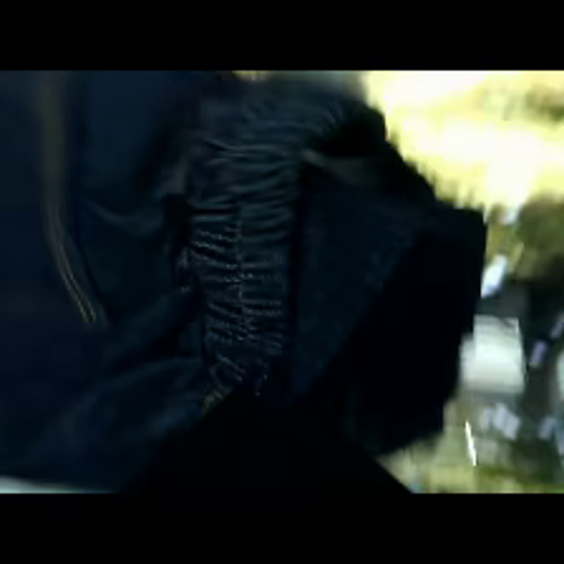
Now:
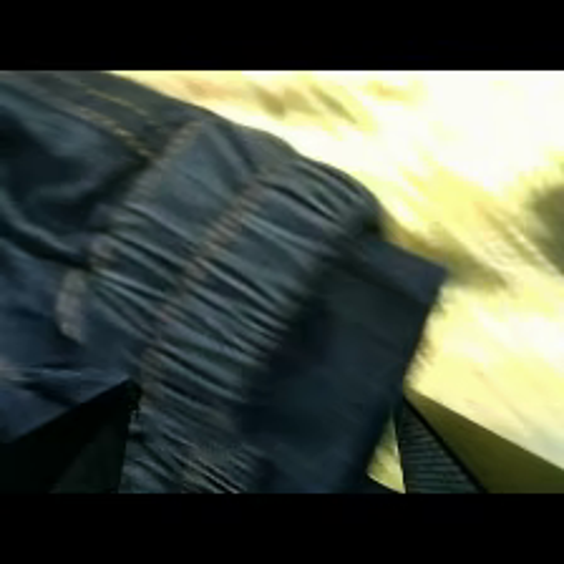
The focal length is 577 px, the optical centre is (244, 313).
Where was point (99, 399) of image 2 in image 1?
on the gripper
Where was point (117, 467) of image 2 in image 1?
on the gripper
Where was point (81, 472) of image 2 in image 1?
on the gripper
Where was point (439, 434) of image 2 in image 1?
on the gripper
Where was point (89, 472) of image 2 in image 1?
on the gripper
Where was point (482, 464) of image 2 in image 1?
on the gripper
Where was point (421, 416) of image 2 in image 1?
on the gripper
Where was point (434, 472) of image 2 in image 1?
on the gripper
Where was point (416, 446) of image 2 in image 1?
on the gripper
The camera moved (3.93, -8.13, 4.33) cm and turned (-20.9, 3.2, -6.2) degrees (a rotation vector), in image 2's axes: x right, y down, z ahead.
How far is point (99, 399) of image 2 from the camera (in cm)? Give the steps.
In image 1: it moves with the camera, so can't triangulate
Depth by eye ≈ 14.4 cm
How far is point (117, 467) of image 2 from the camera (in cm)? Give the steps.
In image 1: it moves with the camera, so can't triangulate
Depth by eye ≈ 14.6 cm
